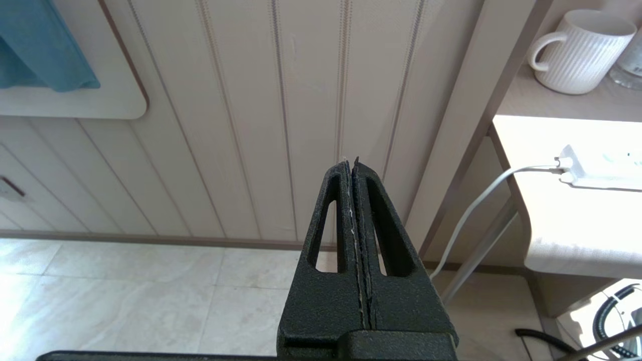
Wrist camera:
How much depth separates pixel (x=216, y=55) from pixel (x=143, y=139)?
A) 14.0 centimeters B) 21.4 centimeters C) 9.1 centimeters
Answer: B
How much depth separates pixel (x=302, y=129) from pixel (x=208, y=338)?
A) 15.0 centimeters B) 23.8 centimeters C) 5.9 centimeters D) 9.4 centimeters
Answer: B
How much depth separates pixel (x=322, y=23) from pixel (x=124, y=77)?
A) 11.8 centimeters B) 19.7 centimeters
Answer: A
